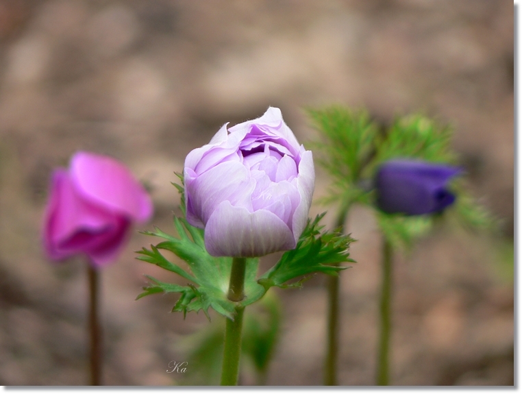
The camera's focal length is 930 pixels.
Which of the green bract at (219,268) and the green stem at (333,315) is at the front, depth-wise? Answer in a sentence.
The nearer to the camera, of the green bract at (219,268) and the green stem at (333,315), is the green bract.
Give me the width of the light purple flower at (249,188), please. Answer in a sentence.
The light purple flower at (249,188) is approximately 41 millimetres in width.
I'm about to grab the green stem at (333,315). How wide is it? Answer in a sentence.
The width across the green stem at (333,315) works out to 4 millimetres.
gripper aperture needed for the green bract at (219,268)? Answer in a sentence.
The physical width of the green bract at (219,268) comes out to 57 millimetres.
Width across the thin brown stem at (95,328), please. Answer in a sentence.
A gripper closing on the thin brown stem at (95,328) needs an opening of about 4 millimetres.
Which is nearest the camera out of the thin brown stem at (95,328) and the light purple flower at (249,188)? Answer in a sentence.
Of the thin brown stem at (95,328) and the light purple flower at (249,188), the one in front from the camera's view is the light purple flower.
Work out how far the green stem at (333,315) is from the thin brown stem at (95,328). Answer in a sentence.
The distance from the green stem at (333,315) to the thin brown stem at (95,328) is 93 millimetres.
